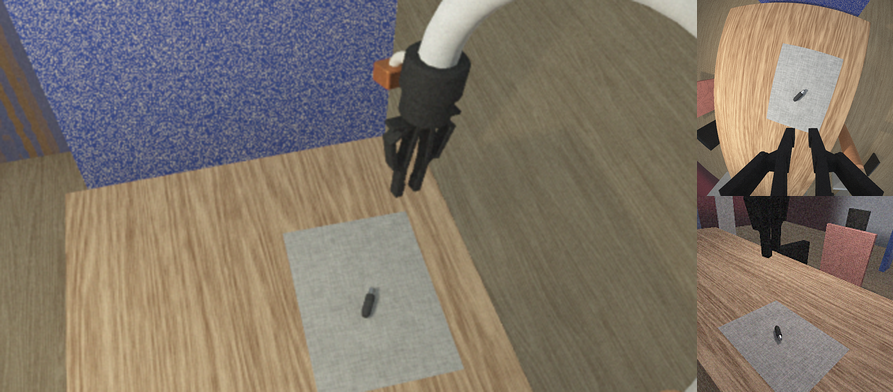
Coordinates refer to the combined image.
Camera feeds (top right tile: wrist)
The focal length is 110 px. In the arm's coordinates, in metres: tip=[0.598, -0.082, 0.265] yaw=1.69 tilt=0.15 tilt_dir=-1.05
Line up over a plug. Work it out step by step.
Plug: at (798, 95)
Spot straight below the gripper: (812, 93)
Offset right in the image ≈ -0.044 m
Offset up in the image ≈ -0.006 m
Image right, in the arm's axes = (cos(yaw), sin(yaw)) = (cos(1.69), sin(1.69)) = (-0.119, 0.993)
Image up, in the arm's axes = (-sin(yaw), cos(yaw)) = (-0.993, -0.119)
Move = offset right · image right + offset up · image up = -0.044 · (-0.119, 0.993) + (-0.006) · (-0.993, -0.119) = (0.011, -0.043) m
New position = tip + move = (0.598, -0.082) + (0.011, -0.043) = (0.609, -0.125) m
Length of the move = √(0.011² + (-0.043)²) = 0.044 m
Lined up to begin with (within 0.02 m)? 0.044 ≥ 0.02, so no
